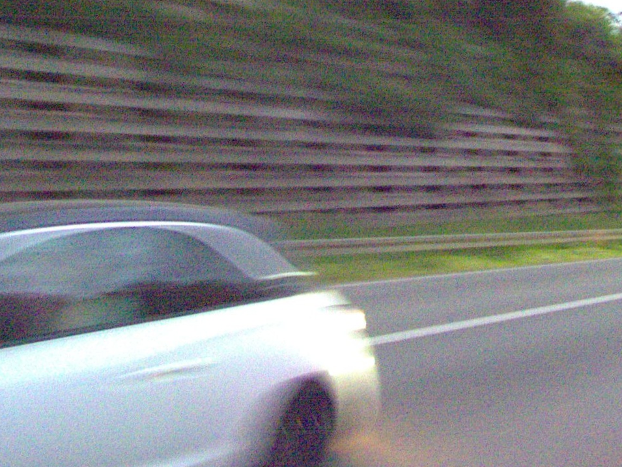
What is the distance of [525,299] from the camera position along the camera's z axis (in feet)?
32.6

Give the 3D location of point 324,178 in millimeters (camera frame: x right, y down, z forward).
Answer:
(375, -1471, 17830)

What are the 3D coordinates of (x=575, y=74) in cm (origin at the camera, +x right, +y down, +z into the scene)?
(1130, -655, 2710)

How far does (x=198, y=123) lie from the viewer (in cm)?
1554

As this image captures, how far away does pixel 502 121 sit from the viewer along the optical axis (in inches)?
931

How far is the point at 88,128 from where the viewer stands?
13922 millimetres

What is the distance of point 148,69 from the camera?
1489 cm

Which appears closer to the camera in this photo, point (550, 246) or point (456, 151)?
point (550, 246)

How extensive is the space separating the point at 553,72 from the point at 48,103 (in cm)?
2036

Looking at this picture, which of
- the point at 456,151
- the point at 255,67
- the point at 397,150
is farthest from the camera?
the point at 456,151

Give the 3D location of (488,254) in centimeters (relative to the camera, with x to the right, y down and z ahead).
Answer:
(443, 48, 1601)

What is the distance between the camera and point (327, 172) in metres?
17.9

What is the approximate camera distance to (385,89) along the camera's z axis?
19259 mm

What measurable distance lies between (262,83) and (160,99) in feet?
9.94

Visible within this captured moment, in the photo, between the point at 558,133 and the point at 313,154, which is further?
the point at 558,133

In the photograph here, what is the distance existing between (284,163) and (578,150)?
50.2 ft

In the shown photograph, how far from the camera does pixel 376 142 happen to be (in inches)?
765

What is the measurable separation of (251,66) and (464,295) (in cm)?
939

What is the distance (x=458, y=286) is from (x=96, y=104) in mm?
8572

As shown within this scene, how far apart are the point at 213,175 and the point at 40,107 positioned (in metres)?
4.05

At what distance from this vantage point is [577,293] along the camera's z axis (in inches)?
413

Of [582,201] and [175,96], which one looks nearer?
[175,96]

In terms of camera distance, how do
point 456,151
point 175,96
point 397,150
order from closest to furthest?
point 175,96 → point 397,150 → point 456,151
